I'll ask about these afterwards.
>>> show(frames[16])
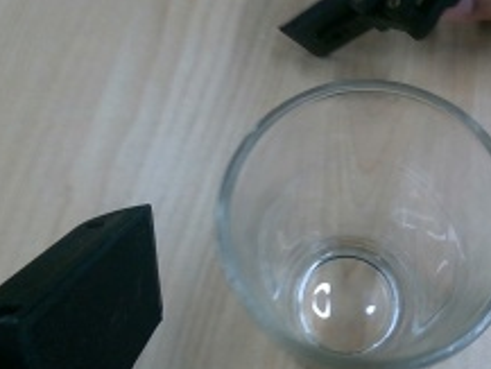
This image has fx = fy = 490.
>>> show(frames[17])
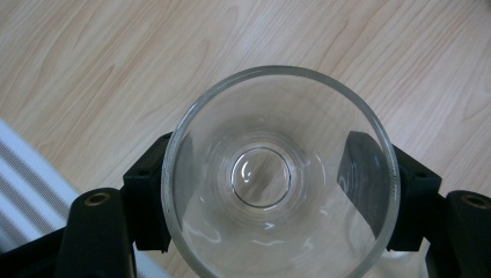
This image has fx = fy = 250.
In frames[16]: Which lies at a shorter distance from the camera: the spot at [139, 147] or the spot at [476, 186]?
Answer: The spot at [476, 186] is in front.
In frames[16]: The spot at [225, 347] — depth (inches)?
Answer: I'd say 7.7 inches.
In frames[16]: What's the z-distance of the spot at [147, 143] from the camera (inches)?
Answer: That's 9.4 inches.
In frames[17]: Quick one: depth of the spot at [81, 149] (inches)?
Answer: Close to 9.2 inches.
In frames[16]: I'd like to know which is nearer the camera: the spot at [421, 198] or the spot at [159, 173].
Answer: The spot at [421, 198] is nearer the lens.
